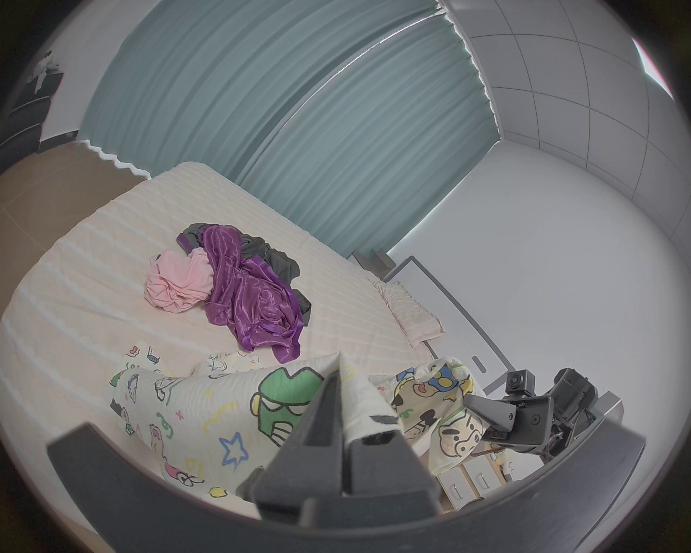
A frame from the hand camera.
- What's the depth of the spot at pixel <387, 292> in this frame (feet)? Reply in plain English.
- That's 5.0 ft.
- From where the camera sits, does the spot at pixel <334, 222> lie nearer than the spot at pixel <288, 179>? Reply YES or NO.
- NO
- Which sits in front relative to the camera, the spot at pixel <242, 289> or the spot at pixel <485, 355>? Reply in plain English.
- the spot at pixel <242, 289>
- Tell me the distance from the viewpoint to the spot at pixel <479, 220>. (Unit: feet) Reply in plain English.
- Depth: 5.1 ft.
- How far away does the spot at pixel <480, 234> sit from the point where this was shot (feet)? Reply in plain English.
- About 4.9 ft.
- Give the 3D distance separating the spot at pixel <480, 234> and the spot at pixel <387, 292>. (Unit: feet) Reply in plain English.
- Somewhere around 3.5 ft.
